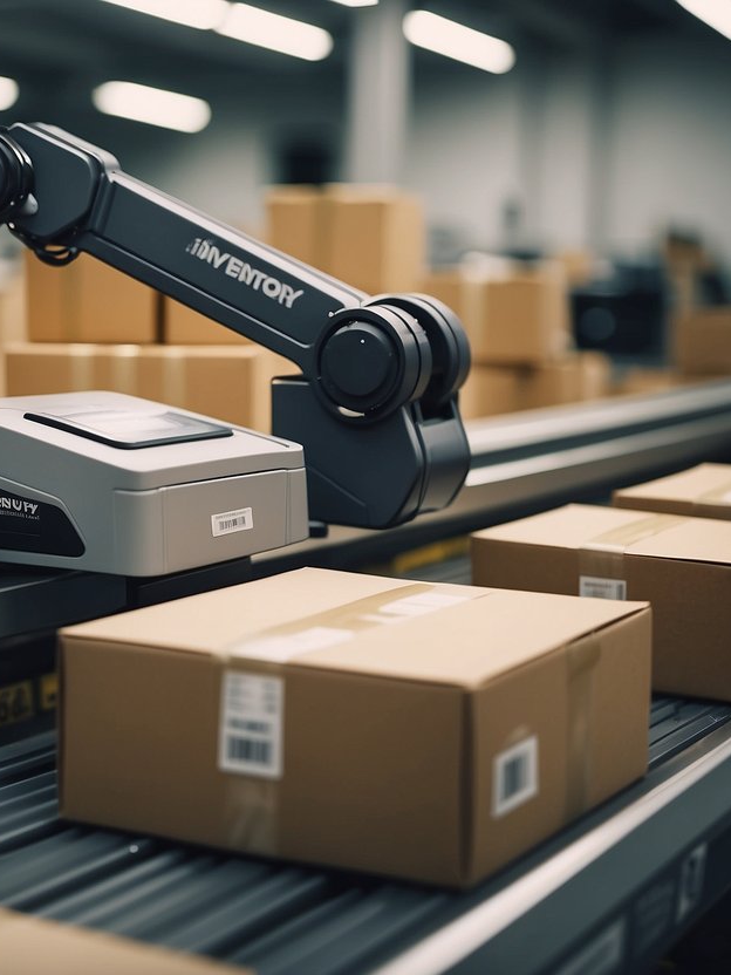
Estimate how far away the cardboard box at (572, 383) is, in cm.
578.1
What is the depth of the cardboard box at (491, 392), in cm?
573.4
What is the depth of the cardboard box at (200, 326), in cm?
294.3
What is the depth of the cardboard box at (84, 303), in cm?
300.2
